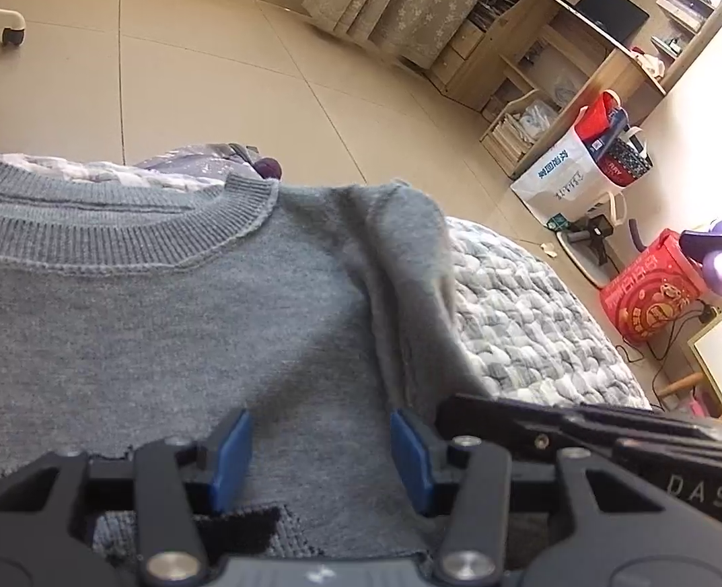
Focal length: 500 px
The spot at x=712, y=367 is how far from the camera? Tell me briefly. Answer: The estimated depth of the spot at x=712, y=367 from the camera is 1.242 m.
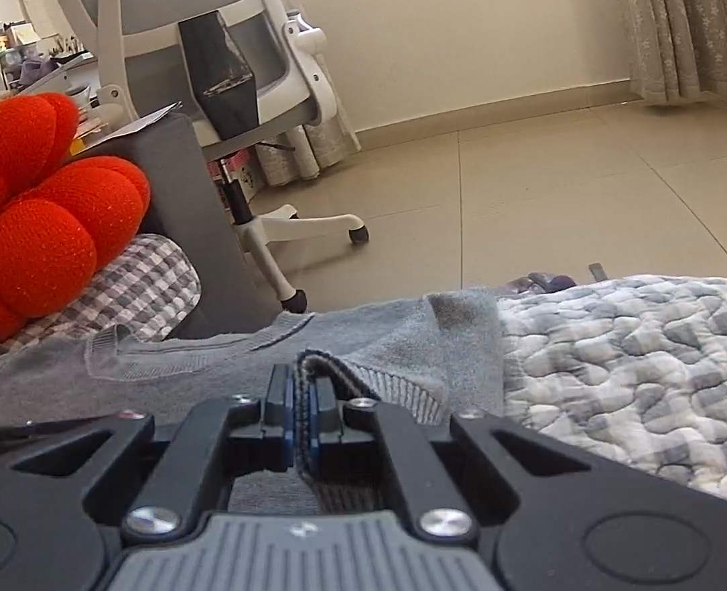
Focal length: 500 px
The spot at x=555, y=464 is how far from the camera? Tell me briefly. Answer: The estimated depth of the spot at x=555, y=464 from the camera is 0.075 m.
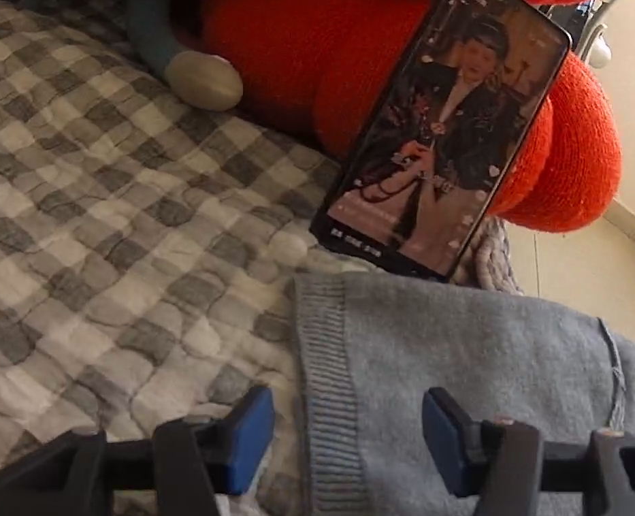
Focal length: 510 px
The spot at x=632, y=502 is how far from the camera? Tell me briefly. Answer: The estimated depth of the spot at x=632, y=502 from the camera is 0.059 m.
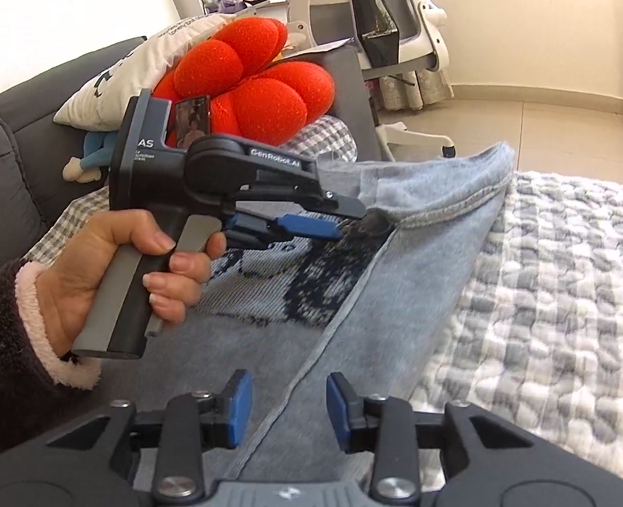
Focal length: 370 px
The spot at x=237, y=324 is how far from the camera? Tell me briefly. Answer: The estimated depth of the spot at x=237, y=324 from the camera is 0.270 m.
